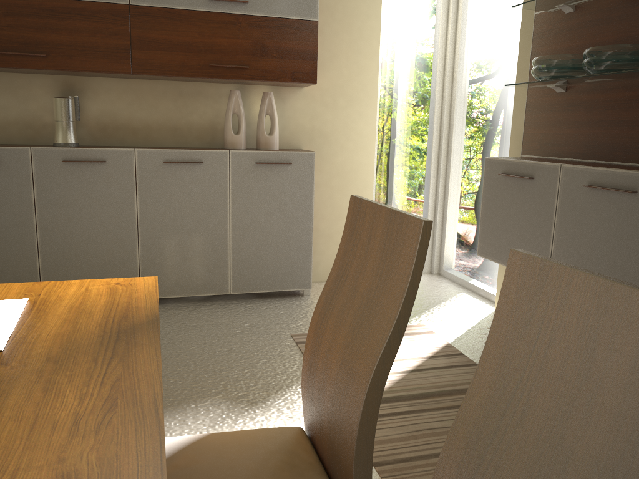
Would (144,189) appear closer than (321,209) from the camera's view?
Yes

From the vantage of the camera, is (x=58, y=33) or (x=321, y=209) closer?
(x=58, y=33)

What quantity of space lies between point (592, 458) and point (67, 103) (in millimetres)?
3498

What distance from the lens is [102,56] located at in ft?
10.7

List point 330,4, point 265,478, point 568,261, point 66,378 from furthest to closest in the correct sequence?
point 330,4 → point 568,261 → point 265,478 → point 66,378

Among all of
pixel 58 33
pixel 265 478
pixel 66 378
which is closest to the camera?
pixel 66 378

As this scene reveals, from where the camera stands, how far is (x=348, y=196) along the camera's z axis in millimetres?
4227

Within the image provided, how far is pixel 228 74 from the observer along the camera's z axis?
3.48m

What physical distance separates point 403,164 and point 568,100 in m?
1.63

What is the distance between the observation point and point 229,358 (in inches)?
112

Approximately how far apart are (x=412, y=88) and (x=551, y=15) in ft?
4.56

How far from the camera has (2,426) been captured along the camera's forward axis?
677mm

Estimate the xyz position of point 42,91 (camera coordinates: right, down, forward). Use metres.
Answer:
(-1.75, -0.94, 3.50)

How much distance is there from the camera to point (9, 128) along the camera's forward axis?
3.49m

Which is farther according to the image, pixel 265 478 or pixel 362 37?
pixel 362 37

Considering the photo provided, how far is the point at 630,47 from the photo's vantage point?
230 centimetres

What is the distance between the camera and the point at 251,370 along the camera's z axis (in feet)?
8.84

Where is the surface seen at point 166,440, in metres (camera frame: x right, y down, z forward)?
(-0.34, 0.45, 1.22)

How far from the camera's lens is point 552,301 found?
2.04 feet

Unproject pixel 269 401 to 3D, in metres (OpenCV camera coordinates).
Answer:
(-0.21, 0.70, 2.39)

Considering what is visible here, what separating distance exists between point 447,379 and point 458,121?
234 cm

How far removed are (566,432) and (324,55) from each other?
373 cm

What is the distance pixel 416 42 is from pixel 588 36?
1663mm
